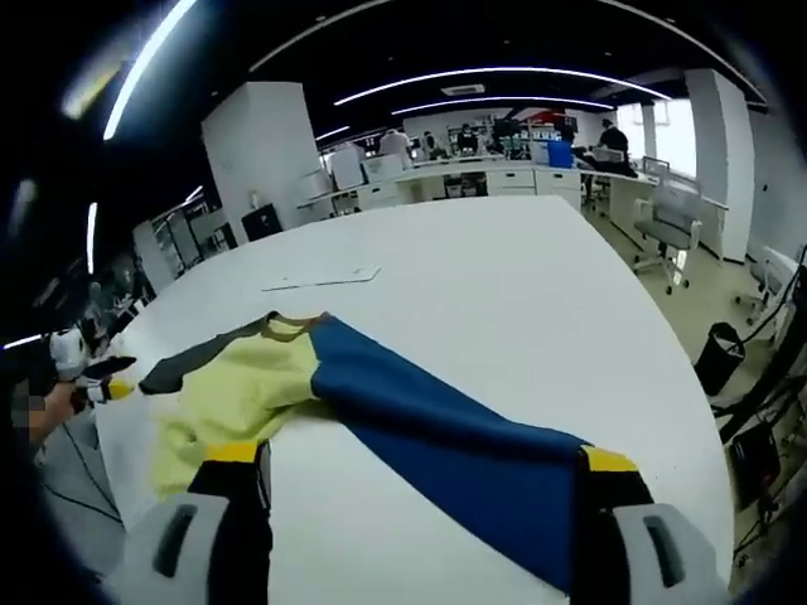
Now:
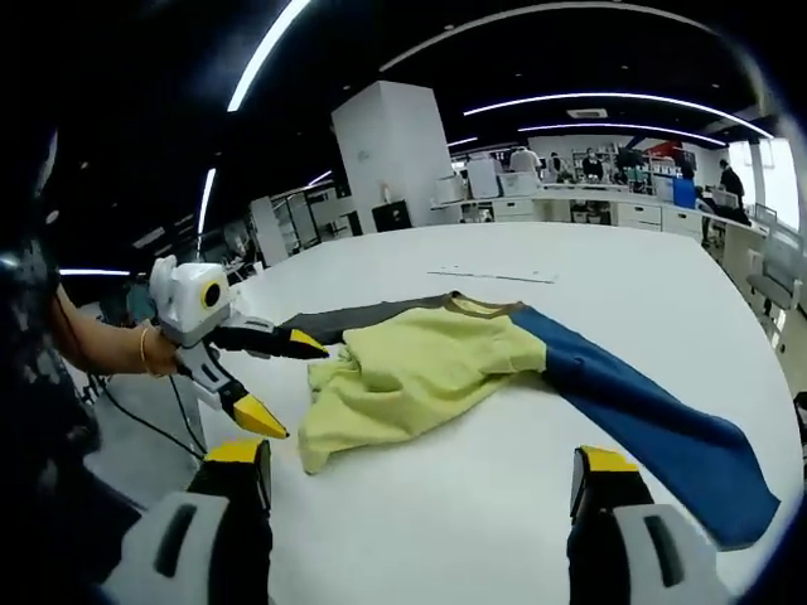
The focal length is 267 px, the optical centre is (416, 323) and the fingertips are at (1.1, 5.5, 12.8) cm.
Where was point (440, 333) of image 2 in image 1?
[247, 366]
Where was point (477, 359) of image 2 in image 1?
[262, 395]
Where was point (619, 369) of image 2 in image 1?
[405, 383]
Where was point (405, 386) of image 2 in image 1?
[198, 434]
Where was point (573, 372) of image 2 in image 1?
[342, 398]
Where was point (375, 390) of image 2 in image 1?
[191, 439]
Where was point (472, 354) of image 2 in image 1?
[260, 389]
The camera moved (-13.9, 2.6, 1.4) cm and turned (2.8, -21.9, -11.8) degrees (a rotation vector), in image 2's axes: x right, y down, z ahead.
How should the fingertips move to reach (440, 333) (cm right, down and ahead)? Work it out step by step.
Same point in image 1: (247, 366)
Lens distortion: too large to triangulate
Depth: about 33.6 cm
Right of the camera = (x - centre x) * depth / focal length = (440 - 416) * 33.6 / 267 = 3.0 cm
Down from the camera = (y - centre y) * depth / focal length = (333 - 323) * 33.6 / 267 = 1.3 cm
From the fingertips = (right, down, depth) - fingertips = (3.0, 1.3, 33.6) - (1.1, 5.5, 12.8) = (1.9, -4.2, 20.8) cm
Would the fingertips close on that exact spot? no
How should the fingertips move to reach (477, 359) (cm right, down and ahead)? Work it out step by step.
Same point in image 1: (262, 395)
Lens distortion: too large to triangulate
Depth: about 27.1 cm
Right of the camera: about 6.4 cm
Down from the camera: about 3.7 cm
From the fingertips = (right, down, depth) - fingertips = (6.4, 3.7, 27.1) - (1.1, 5.5, 12.8) = (5.3, -1.8, 14.3) cm
Would the fingertips close on that exact spot? no
